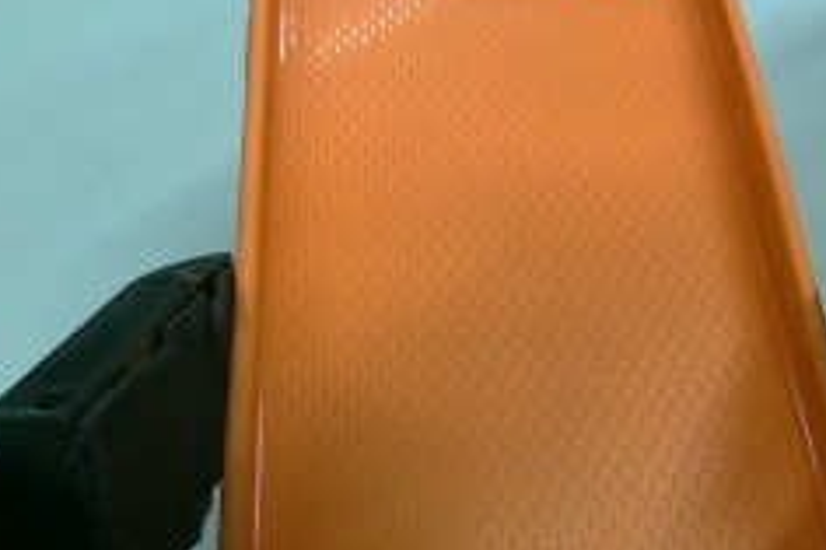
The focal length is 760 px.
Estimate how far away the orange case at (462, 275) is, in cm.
9.2
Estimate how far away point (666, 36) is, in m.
0.11
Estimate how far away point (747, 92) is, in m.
0.10
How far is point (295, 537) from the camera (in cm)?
8.5
